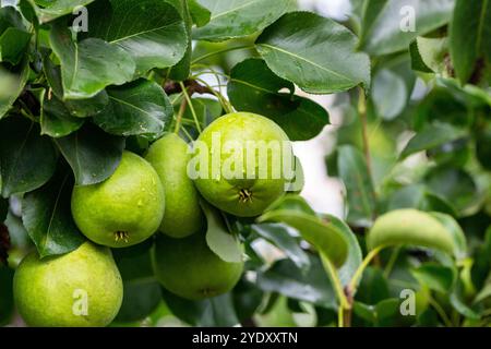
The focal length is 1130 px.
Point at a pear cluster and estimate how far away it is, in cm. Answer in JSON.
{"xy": [141, 219], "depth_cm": 66.9}
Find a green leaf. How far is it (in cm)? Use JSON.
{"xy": [312, 53], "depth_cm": 71.5}
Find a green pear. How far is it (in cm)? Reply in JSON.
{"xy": [69, 288], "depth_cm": 67.2}
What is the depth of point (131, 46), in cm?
68.8
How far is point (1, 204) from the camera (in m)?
0.711
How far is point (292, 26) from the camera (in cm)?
73.0
